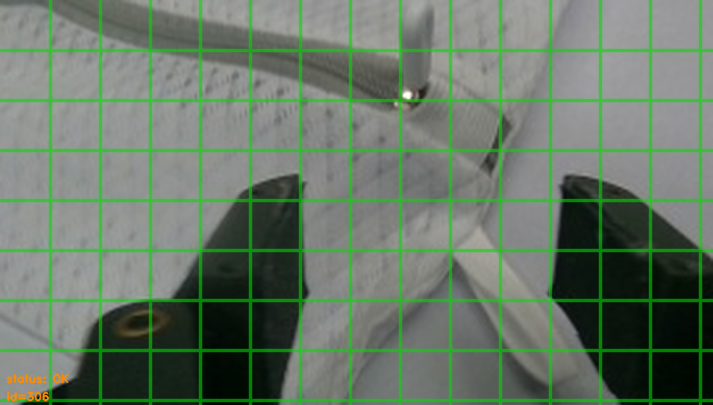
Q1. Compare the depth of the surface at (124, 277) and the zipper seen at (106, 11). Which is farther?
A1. the zipper seen at (106, 11)

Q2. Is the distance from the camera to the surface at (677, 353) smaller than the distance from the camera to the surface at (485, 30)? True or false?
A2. true

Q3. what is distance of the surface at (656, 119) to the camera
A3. approximately 14.4 centimetres

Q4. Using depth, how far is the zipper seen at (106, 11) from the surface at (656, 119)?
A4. approximately 16.9 centimetres

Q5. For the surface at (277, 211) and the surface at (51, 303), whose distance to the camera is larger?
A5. the surface at (51, 303)

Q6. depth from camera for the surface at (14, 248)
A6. approximately 15.1 centimetres

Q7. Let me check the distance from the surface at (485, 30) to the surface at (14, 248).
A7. approximately 13.7 centimetres

